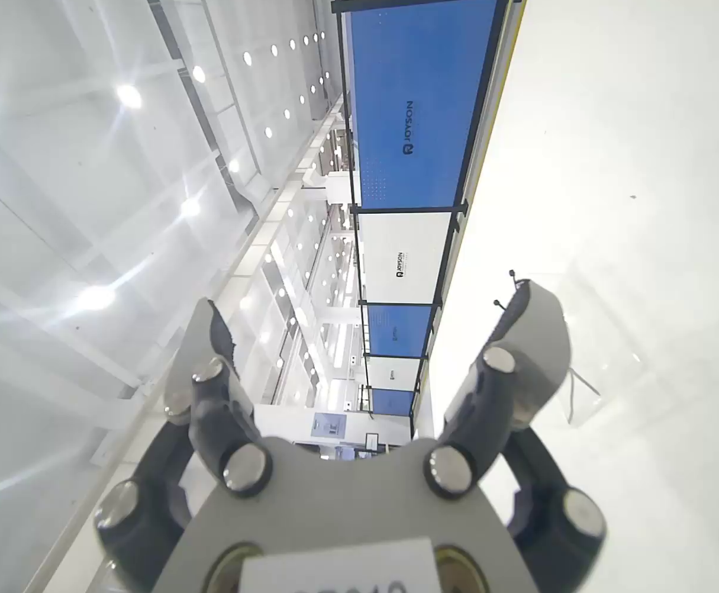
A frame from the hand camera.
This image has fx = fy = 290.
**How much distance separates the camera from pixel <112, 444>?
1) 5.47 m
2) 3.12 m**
2

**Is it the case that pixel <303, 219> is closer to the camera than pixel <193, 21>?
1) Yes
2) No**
2

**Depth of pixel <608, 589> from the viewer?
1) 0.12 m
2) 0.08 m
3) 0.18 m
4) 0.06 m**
3

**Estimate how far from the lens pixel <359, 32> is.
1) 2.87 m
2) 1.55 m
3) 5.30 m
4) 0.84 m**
2

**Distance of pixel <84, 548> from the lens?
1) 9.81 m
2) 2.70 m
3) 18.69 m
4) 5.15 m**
2

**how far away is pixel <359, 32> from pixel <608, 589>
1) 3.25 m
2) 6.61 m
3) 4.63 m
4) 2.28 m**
4

